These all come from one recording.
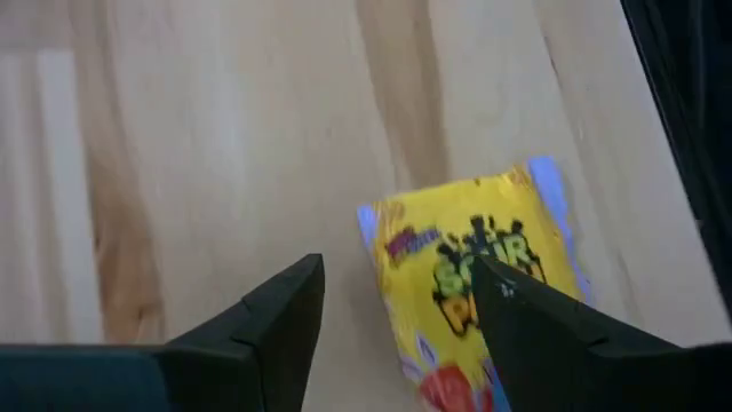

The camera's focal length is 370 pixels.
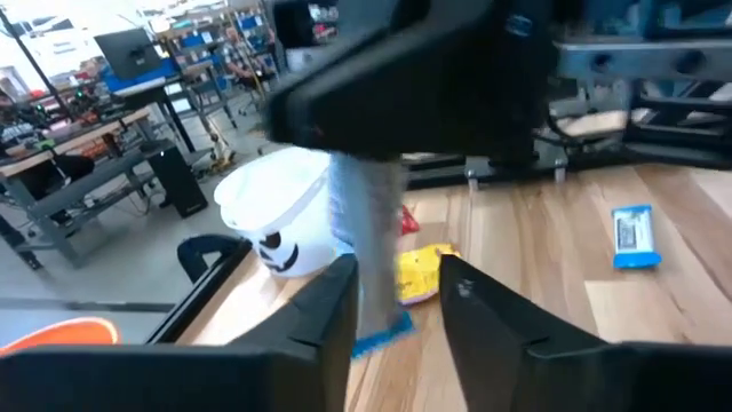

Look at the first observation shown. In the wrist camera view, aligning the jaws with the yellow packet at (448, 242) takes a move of 1.7 cm to the right and 0.1 cm up.
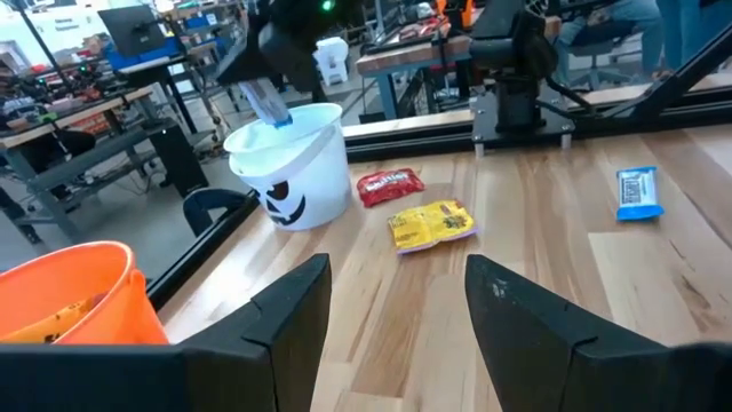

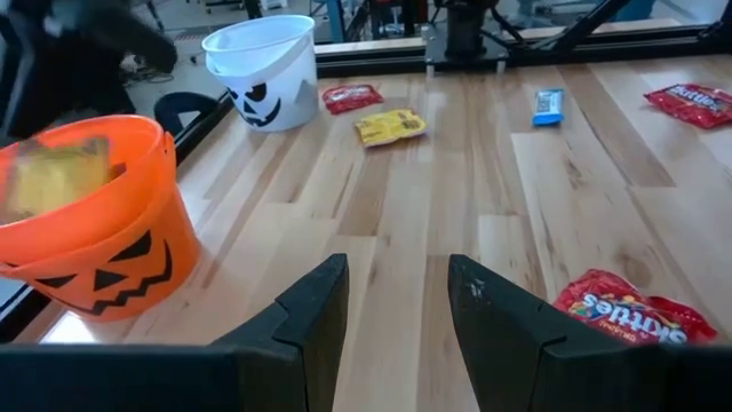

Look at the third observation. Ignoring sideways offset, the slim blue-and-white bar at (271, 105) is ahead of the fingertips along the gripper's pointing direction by 34.5 cm.
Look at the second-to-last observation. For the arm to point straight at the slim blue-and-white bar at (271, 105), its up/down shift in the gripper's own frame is 2.2 cm up.
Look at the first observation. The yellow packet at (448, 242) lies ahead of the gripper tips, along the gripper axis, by 1.9 cm.
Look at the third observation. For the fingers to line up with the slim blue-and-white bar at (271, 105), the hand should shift 12.3 cm to the left.
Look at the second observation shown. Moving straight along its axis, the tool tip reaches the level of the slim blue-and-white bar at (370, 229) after 0.6 cm.
